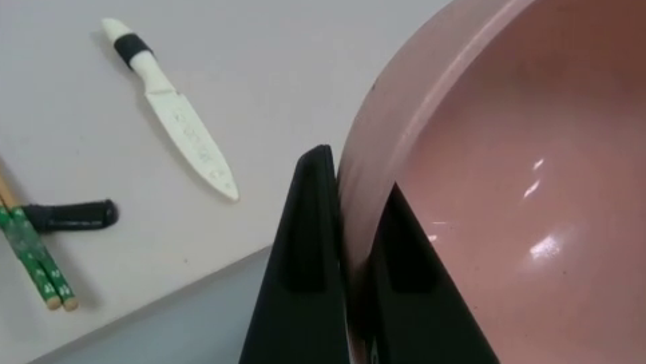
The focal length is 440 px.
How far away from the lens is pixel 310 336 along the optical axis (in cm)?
7.0

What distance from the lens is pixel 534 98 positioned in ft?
0.465

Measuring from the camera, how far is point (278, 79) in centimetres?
38.8

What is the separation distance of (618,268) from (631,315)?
0.052 ft

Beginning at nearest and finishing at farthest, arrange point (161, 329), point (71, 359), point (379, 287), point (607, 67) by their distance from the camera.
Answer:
point (379, 287) < point (607, 67) < point (71, 359) < point (161, 329)

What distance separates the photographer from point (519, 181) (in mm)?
154

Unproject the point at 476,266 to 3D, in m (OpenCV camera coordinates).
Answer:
(0.054, 0.030, 0.156)

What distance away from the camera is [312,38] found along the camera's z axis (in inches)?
17.21

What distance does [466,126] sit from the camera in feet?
0.461

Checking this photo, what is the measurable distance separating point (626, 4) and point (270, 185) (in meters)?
0.235

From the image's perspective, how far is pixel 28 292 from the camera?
0.238m

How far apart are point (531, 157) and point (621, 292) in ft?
0.186

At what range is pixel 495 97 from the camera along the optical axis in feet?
0.452

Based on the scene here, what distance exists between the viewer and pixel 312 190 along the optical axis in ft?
0.332

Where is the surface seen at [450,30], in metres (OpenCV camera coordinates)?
(0.024, -0.029, 0.085)

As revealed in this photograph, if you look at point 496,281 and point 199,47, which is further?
point 199,47

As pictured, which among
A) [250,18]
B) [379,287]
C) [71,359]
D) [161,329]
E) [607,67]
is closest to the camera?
[379,287]

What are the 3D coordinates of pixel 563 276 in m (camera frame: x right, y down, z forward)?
(0.086, 0.034, 0.159)

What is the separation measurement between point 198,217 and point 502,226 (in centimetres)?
19.5

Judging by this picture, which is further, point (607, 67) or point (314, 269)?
point (607, 67)

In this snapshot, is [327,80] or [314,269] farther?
[327,80]

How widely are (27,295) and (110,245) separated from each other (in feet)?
0.162

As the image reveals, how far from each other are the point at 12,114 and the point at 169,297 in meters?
0.186
